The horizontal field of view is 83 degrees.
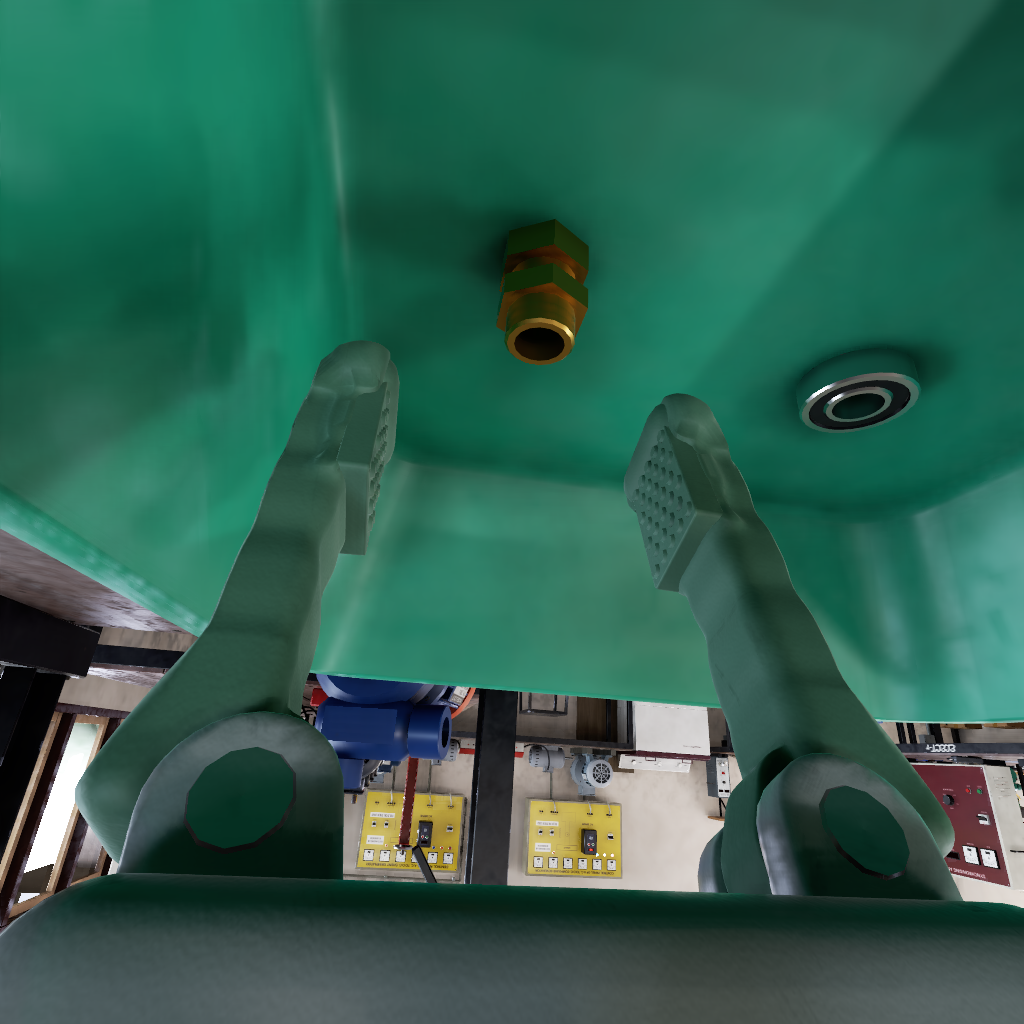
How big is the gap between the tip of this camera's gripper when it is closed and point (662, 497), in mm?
37

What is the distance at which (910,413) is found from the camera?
240mm

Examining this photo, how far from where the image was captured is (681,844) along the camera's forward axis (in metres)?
5.783

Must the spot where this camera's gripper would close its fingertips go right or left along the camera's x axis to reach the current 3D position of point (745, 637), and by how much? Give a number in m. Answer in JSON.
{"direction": "right", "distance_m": 0.035}

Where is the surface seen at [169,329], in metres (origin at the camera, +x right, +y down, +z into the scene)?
(-0.065, -0.035, 0.109)

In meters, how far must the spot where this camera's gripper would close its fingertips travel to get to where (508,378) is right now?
0.107

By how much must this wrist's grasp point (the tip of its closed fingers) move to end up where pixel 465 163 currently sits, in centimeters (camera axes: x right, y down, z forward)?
(-1.4, -7.2, 1.6)

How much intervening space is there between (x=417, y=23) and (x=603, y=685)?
26.9 cm

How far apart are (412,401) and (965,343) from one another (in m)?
0.210

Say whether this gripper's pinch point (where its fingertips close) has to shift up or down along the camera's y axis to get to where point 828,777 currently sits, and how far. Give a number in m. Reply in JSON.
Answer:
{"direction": "down", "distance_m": 0.050}

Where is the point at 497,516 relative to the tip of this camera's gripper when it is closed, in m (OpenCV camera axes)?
(-0.009, 0.022, 0.168)

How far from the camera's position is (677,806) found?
5912 millimetres

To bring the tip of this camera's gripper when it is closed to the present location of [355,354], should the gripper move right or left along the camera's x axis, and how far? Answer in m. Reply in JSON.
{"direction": "left", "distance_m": 0.033}

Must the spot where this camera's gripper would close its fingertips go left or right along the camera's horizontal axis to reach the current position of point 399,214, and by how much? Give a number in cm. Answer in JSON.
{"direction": "left", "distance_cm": 3.4}

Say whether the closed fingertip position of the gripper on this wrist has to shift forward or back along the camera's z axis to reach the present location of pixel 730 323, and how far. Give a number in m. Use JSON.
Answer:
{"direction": "forward", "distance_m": 0.064}

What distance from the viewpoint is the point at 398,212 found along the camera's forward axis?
165 mm

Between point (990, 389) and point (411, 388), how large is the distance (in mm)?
230

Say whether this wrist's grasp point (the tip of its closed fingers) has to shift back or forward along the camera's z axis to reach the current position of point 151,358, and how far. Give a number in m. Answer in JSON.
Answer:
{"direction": "back", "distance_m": 0.028}

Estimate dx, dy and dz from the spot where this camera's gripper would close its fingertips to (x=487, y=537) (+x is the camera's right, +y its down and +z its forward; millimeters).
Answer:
(-15, 33, 165)

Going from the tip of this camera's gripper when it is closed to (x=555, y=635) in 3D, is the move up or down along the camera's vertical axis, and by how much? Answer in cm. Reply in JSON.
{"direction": "down", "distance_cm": 8.3}
